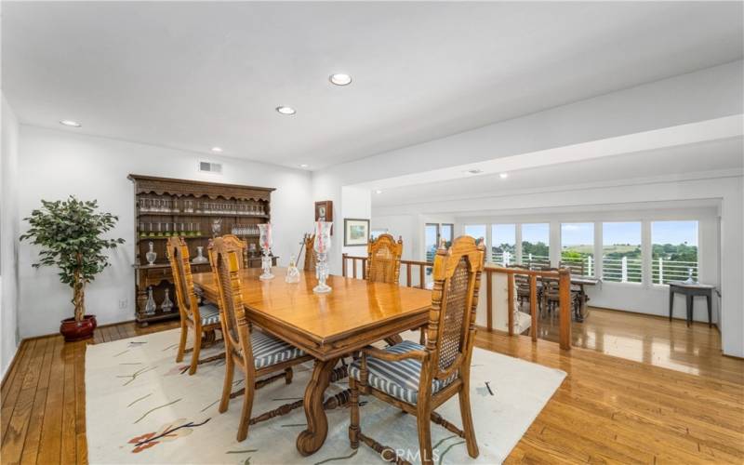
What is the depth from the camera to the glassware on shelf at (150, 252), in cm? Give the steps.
Edges: (152, 241), (149, 264)
Real size across the line of sight ≈ 32.1 cm
Apparent size = √((152 - 149)² + (264 - 241)²) = 23 px
Focal length ≈ 310 px
Distance from the camera = focal length · real size / apparent size = 310 · 32.1 / 23 = 432.7 cm
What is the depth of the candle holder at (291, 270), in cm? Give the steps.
Edges: (294, 260), (292, 283)
Real size across the line of sight ≈ 22.2 cm
Apparent size = √((294 - 292)² + (283 - 260)²) = 23 px
Distance from the camera = focal length · real size / apparent size = 310 · 22.2 / 23 = 299.2 cm
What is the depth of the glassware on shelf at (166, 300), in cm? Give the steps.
Edges: (169, 288), (163, 312)
Real size across the line of sight ≈ 33.5 cm
Apparent size = √((169 - 163)² + (312 - 288)²) = 25 px
Distance from the camera = focal length · real size / apparent size = 310 · 33.5 / 25 = 415.4 cm
